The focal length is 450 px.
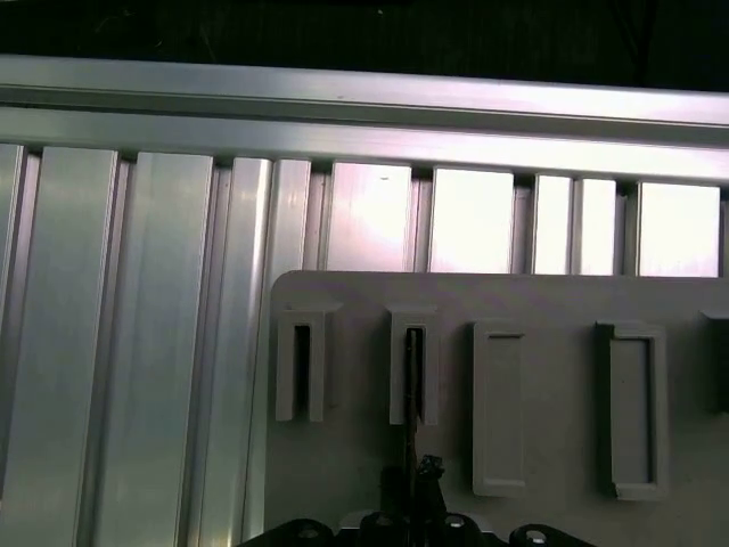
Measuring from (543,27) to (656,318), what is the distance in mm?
1033

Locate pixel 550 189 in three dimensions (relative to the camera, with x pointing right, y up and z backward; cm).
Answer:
(7.3, 3.5, -17.4)

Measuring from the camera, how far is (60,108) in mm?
177

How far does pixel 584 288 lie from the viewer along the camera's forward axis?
165 millimetres

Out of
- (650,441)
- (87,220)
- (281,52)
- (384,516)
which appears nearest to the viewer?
(384,516)

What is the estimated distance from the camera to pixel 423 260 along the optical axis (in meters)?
0.174

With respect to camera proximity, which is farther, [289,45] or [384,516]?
[289,45]

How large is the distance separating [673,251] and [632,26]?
3.309 feet

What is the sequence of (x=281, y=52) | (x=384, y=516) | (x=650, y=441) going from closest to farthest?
(x=384, y=516), (x=650, y=441), (x=281, y=52)

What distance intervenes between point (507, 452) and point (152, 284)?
14.4cm

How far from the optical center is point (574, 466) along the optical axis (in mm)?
163

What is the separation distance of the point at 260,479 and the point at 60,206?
0.131 m

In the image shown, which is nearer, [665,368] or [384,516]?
[384,516]

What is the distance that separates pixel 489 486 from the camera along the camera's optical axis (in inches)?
5.98

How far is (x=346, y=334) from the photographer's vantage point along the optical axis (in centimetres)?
16.6

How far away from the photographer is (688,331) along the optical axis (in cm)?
16.5

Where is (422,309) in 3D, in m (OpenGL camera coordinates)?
(0.021, -0.010, -0.159)

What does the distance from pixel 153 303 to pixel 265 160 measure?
0.071m

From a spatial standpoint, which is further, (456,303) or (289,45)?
(289,45)

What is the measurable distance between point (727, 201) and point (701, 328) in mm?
54

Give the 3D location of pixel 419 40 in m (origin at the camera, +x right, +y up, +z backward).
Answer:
(0.124, 0.521, -0.976)

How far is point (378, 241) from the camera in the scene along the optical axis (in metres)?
0.173

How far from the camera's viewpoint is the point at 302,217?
17.5 cm
